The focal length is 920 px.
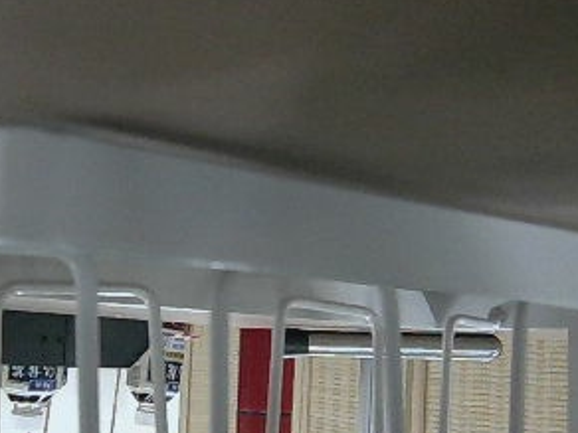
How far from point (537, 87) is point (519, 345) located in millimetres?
138

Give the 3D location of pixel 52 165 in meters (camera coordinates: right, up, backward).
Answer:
(-0.028, 0.006, -0.109)

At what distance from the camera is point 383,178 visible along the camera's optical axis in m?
0.138

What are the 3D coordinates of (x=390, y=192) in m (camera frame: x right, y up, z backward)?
(0.016, 0.004, -0.147)

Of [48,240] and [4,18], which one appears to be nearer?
[4,18]

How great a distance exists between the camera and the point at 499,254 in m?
0.163

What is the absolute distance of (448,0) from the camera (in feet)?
0.229

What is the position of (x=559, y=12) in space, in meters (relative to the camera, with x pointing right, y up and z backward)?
(0.020, 0.015, -0.071)

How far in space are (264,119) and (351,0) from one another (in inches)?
1.42

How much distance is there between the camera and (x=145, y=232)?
0.116 metres

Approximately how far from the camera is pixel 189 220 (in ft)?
0.397

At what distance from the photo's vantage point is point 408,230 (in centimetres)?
14.9

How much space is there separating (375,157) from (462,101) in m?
0.028

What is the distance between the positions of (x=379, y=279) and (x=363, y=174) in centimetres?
1.8

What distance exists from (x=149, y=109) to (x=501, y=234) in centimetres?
8.2

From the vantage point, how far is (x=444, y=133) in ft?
0.360

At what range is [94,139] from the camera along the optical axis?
113 mm

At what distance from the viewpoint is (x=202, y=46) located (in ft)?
0.265
